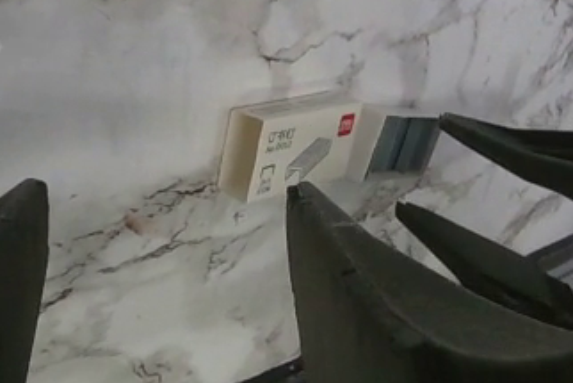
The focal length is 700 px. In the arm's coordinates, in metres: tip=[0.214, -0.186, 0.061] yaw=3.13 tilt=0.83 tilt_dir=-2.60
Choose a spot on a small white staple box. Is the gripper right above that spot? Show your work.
Small white staple box: at (282, 143)
Spot straight below the gripper: (43, 115)
Offset right in the image ~ 0.076 m
Offset up in the image ~ -0.032 m
Image right, in the arm's axes = (cos(yaw), sin(yaw)) = (cos(3.13), sin(3.13)) = (-1.000, 0.012)
Image up, in the arm's axes = (-sin(yaw), cos(yaw)) = (-0.012, -1.000)
Move = offset right * image right + offset up * image up = 0.076 * (-1.000, 0.012) + (-0.032) * (-0.012, -1.000) = (-0.076, 0.033) m
Target = tip + move = (0.214, -0.186) + (-0.076, 0.033) = (0.138, -0.153) m
Distance to move = sqrt((-0.076)**2 + 0.033**2) = 0.083 m
Lined up (within 0.02 m)? 0.083 >= 0.02, so no
